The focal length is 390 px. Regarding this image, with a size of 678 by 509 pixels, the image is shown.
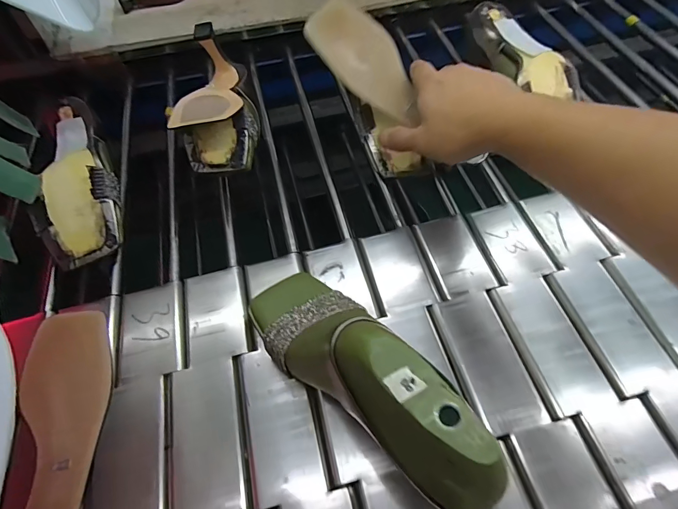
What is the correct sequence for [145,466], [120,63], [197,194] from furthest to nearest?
1. [197,194]
2. [120,63]
3. [145,466]

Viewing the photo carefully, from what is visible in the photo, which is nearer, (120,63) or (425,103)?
(425,103)

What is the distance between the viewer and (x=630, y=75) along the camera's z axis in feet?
1.88

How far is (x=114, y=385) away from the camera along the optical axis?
35.1cm

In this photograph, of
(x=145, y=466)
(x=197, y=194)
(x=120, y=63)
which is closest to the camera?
(x=145, y=466)

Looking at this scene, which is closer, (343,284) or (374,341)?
(374,341)

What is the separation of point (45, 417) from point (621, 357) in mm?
512

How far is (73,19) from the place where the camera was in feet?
1.28

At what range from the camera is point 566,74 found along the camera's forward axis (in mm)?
494

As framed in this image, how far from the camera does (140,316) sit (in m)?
0.39

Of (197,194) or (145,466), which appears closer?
(145,466)

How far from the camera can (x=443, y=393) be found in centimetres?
21.3

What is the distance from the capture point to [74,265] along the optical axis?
406 mm

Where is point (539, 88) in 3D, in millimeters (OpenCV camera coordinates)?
(250, -206, 484)

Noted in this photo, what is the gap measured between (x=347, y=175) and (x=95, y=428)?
552 millimetres

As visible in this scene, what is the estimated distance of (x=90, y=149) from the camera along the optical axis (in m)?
0.42

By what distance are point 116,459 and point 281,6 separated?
63.4cm

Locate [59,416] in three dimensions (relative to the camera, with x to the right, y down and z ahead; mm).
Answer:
(-245, 141, 340)

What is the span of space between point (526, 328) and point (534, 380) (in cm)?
4.9

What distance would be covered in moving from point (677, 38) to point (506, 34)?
0.32m

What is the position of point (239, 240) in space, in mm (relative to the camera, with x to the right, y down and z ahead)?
(-196, -28, 761)

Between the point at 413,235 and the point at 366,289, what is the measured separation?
0.09 m

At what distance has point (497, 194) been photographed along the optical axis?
1.519 ft
